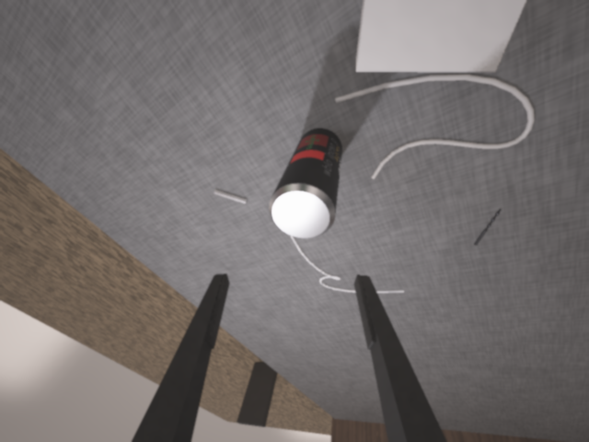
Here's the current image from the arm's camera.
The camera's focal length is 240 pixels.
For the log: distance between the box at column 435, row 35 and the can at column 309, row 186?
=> 113 millimetres
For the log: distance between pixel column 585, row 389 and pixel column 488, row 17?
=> 768 millimetres
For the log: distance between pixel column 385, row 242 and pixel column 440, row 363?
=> 400 millimetres
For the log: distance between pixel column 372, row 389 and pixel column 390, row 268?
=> 548 millimetres
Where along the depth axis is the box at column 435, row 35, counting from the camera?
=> 137 millimetres
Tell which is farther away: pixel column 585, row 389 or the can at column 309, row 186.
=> pixel column 585, row 389
